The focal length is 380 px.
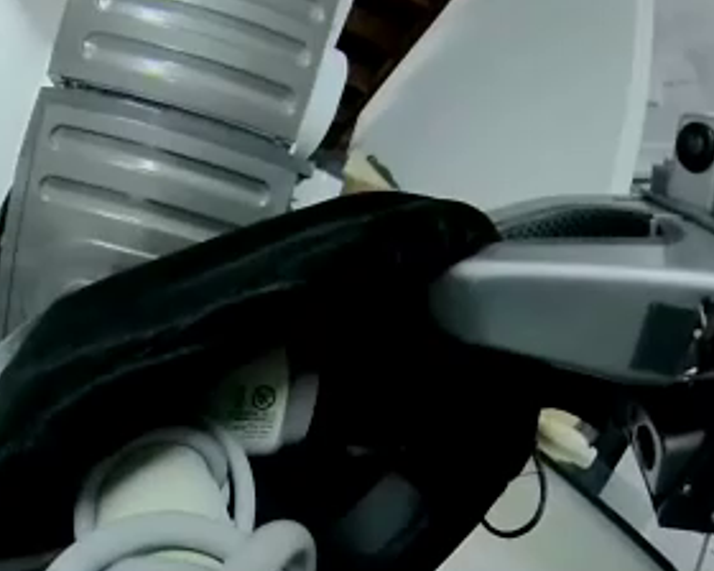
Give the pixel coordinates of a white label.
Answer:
[258, 398]

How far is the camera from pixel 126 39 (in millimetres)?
555

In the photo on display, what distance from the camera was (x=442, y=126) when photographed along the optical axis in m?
1.86

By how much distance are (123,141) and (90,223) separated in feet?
0.53

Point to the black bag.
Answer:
(210, 309)

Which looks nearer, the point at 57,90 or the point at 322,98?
the point at 57,90

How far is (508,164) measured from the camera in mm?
1447

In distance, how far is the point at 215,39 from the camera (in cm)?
62.7

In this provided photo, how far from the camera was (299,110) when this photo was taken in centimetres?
72.3

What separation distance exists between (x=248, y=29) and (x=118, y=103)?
272 mm

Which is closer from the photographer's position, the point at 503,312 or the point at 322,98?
the point at 503,312

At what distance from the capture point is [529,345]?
10.5cm

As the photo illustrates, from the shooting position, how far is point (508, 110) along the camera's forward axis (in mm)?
1508

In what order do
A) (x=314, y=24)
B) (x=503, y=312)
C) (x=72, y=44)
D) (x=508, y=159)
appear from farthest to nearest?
(x=508, y=159) → (x=314, y=24) → (x=72, y=44) → (x=503, y=312)

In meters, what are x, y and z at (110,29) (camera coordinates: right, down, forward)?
(-0.373, -0.479, 0.539)

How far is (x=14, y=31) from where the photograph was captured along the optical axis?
6.789ft

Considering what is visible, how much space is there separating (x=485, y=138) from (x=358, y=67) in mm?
969

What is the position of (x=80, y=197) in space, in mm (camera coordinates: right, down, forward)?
(-471, -183, 569)

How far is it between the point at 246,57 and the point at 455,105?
54.18 inches
